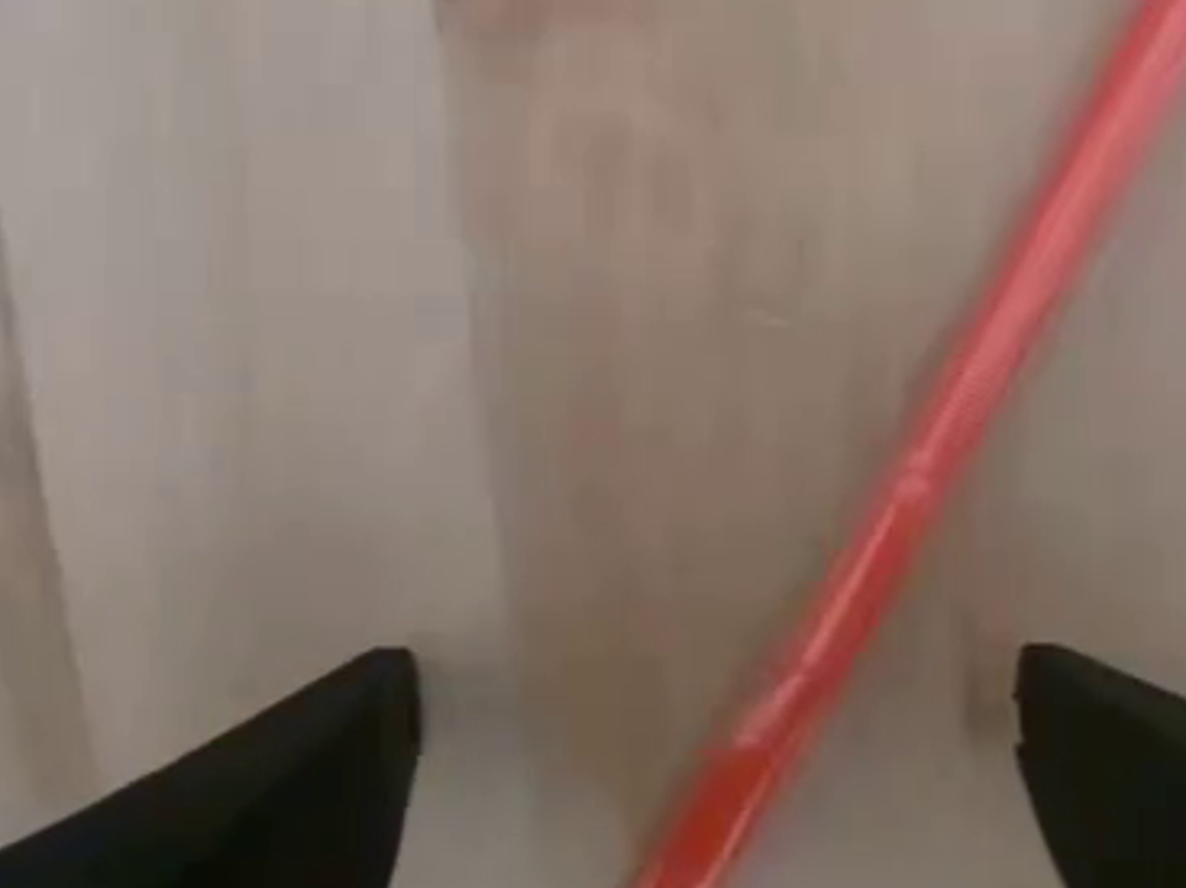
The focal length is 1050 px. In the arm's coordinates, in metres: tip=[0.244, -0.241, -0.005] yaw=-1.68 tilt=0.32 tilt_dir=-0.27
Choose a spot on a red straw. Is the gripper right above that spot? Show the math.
Red straw: pixel (880, 544)
Spot straight below the gripper: (717, 689)
Gap right in the picture: about 0.018 m
Gap up in the picture: about 0.016 m
Picture right, in the arm's axes = (cos(yaw), sin(yaw)) = (cos(-1.68), sin(-1.68)) = (-0.109, -0.994)
Picture up, in the arm's axes = (-sin(yaw), cos(yaw)) = (0.994, -0.109)
Move = gap right * picture right + gap up * picture up = 0.018 * (-0.109, -0.994) + 0.016 * (0.994, -0.109) = (0.014, -0.020) m
Target = tip + move = (0.244, -0.241) + (0.014, -0.020) = (0.258, -0.261) m
Distance to move = sqrt(0.014^2 + (-0.020)^2) = 0.024 m
Lined up (within 0.02 m)? 0.024 >= 0.02, so no
